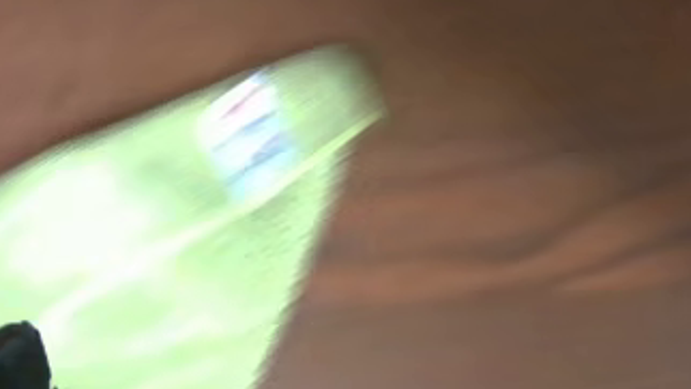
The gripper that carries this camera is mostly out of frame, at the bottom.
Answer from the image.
Please report the distance between the lens and the green cloth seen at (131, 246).
Answer: Depth: 26.4 cm.
How far is the green cloth laterally from where the fingertips are?
Answer: 9.3 cm to the left, roughly.
